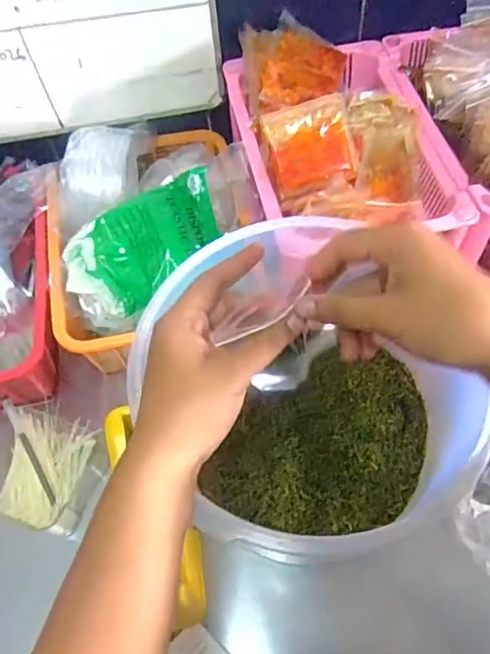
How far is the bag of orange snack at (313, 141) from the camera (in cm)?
54.2
